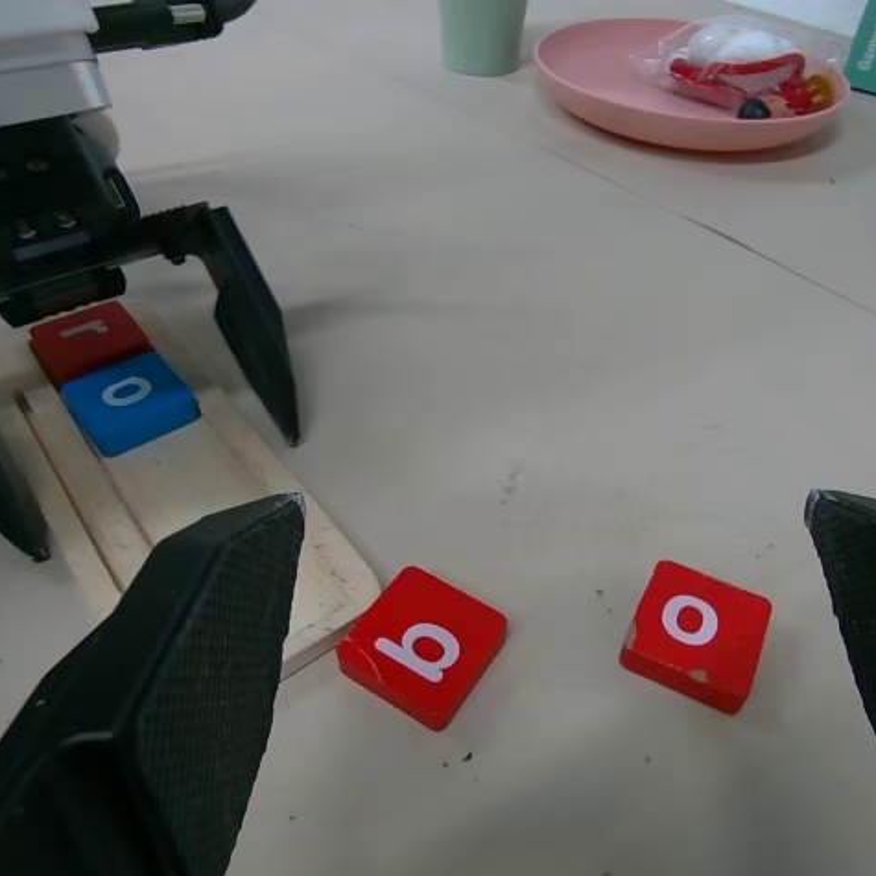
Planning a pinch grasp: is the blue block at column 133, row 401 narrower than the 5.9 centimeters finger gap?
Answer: Yes.
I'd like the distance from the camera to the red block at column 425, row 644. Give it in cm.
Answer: Depth: 16.8 centimeters.
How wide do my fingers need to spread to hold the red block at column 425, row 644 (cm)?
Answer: It's about 3.1 centimeters across.
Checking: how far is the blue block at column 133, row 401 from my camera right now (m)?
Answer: Its depth is about 0.219 meters.
